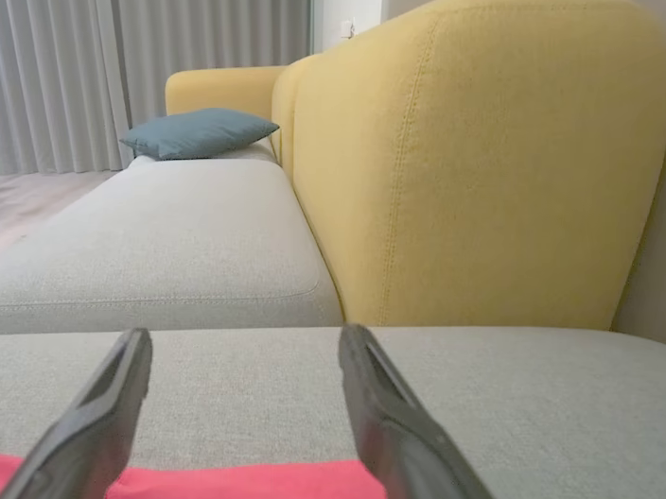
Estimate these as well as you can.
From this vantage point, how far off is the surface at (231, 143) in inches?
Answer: ~66.8 inches
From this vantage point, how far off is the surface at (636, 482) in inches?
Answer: ~11.0 inches
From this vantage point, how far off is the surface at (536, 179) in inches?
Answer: ~20.9 inches
